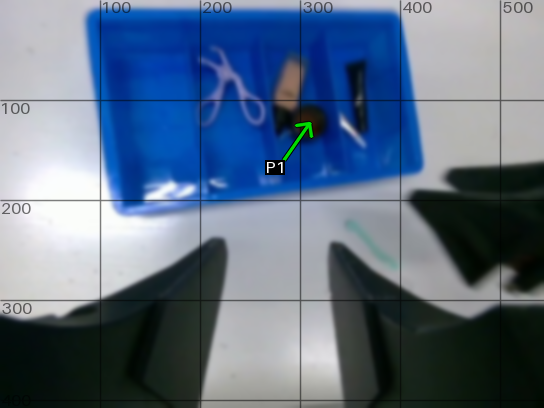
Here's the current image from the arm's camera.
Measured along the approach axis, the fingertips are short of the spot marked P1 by 27.9cm.
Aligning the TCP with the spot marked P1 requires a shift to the right.
